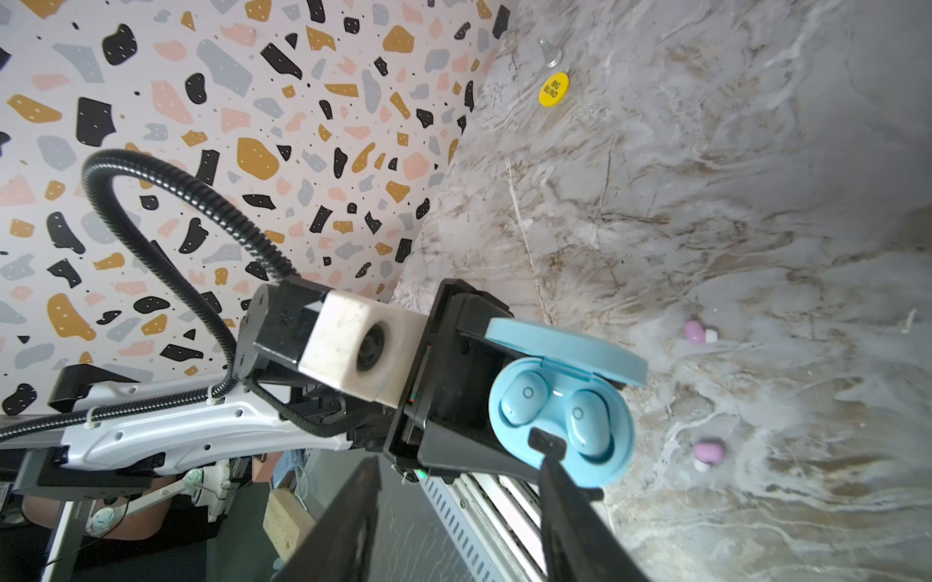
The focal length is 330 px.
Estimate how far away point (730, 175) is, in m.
0.33
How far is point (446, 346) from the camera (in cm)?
17.5
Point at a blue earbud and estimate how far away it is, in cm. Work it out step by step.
Location: (525, 396)
Endpoints: (509, 422), (540, 375)
Span in pixels = sqrt((540 - 509)^2 + (422 - 375)^2) = 56 px
Real span ≈ 2.3 cm
Distance from the camera = focal length * real span / span in pixels = 330 * 2.3 / 56 = 13.6 cm
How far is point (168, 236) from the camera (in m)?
0.52
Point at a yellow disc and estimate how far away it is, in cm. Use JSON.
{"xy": [555, 88], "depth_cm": 51.2}
